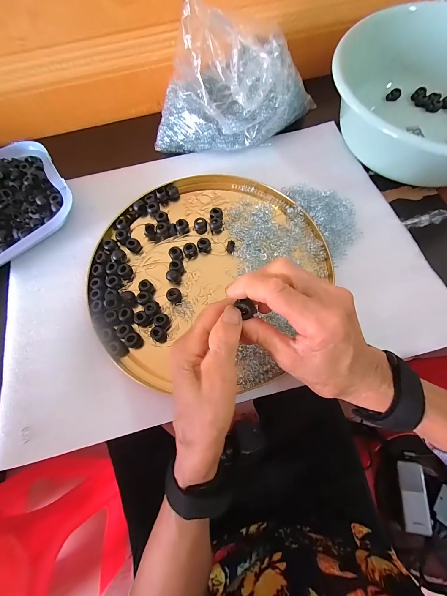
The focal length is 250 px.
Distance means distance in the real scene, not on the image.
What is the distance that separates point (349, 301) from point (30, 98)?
52.2 cm

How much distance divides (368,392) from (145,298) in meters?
0.24

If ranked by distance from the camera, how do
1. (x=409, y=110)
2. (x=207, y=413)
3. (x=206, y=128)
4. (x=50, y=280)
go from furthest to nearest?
(x=409, y=110), (x=206, y=128), (x=50, y=280), (x=207, y=413)

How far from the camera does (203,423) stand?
0.18m

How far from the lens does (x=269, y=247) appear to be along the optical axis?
32.4cm

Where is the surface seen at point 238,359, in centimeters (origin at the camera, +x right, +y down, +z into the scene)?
(1.6, 6.7, 27.4)

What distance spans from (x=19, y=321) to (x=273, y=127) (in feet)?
1.41

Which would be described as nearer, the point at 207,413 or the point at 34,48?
the point at 207,413

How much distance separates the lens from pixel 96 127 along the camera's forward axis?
0.43 meters

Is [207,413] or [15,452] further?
[15,452]

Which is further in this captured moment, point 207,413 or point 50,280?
point 50,280

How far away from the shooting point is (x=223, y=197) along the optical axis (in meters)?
0.36

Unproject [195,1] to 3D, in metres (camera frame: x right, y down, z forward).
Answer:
(-0.028, -0.298, 0.254)

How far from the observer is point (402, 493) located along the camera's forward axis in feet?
1.68

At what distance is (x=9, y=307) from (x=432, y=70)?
0.70 meters

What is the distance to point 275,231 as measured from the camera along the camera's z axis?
0.33 m

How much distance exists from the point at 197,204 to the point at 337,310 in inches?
10.32

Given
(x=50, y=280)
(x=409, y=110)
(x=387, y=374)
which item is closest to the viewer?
(x=387, y=374)

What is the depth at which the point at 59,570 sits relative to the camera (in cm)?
67.1

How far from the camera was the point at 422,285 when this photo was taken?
0.973 feet

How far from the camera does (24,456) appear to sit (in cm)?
25.0

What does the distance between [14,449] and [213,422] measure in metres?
0.22

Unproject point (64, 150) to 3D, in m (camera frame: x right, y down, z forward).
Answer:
(-0.263, -0.243, 0.417)
